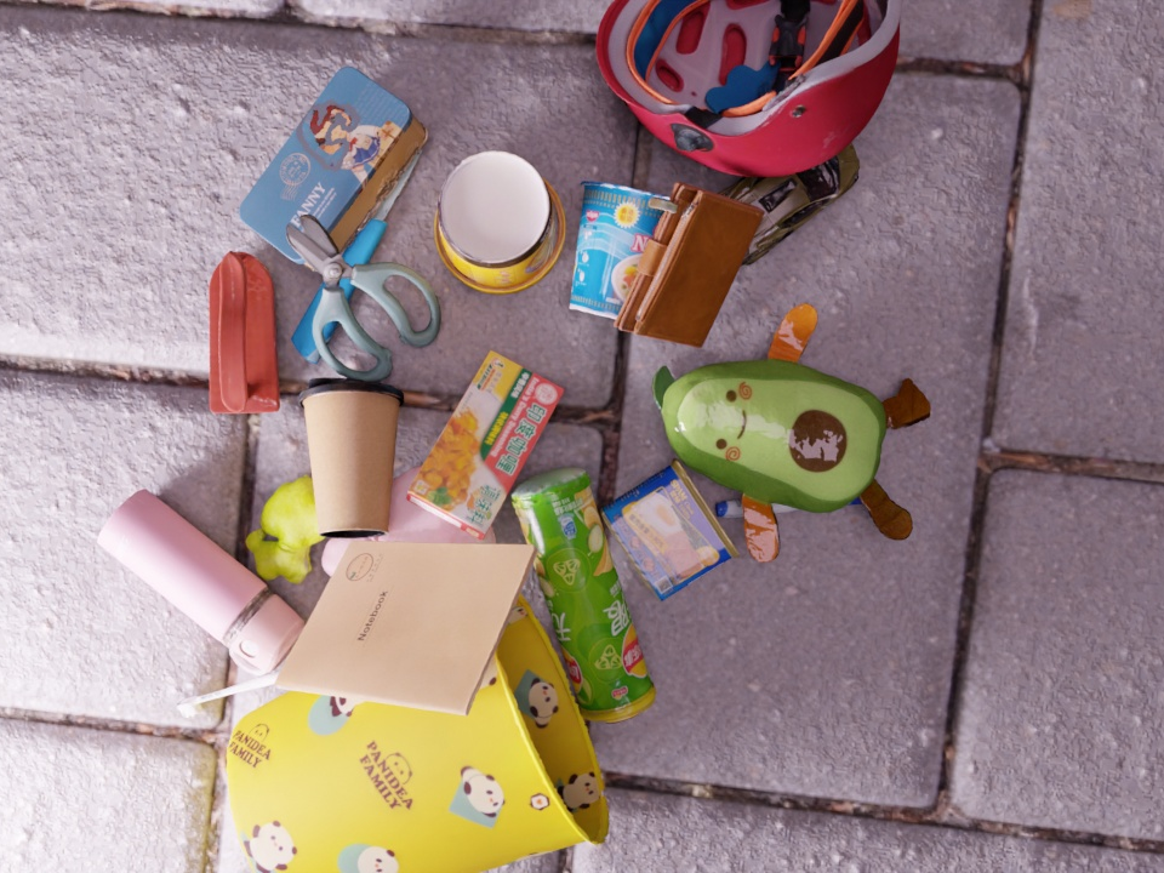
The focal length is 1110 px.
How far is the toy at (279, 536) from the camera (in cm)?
101.8
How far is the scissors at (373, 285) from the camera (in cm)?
97.7
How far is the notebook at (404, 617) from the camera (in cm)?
89.1
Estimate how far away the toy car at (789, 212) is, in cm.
98.2
